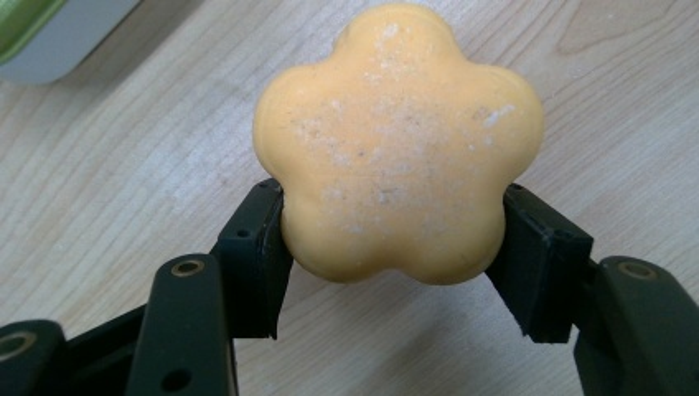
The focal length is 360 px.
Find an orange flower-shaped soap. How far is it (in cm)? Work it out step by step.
Location: (399, 127)
Endpoints: (254, 144), (539, 144)
Span in the image = 539 - 254 = 285 px
Physical span ≈ 6.0 cm
Distance = focal length × physical span / span in the image = 360 × 6.0 / 285 = 7.6 cm
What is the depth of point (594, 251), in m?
0.123
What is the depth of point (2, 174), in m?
0.131
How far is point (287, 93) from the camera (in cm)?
7.4
